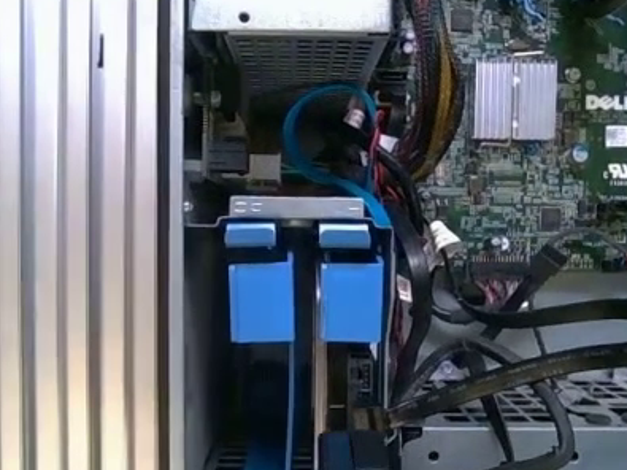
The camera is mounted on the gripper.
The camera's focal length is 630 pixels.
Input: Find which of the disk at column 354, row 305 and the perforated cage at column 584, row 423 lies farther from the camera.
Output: the perforated cage
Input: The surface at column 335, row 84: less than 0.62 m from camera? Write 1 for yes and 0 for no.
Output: 1
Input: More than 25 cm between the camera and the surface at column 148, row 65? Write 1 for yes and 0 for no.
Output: 1
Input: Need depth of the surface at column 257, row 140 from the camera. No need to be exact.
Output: 28 cm
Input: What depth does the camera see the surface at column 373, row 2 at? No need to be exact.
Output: 20 cm
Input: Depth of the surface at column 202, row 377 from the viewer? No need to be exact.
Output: 25 cm
